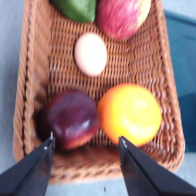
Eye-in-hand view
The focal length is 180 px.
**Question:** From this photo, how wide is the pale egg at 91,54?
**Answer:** 0.044 metres.

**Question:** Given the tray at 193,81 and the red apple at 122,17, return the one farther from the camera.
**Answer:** The tray.

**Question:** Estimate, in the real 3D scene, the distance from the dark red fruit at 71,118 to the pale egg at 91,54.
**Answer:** 0.097 metres.

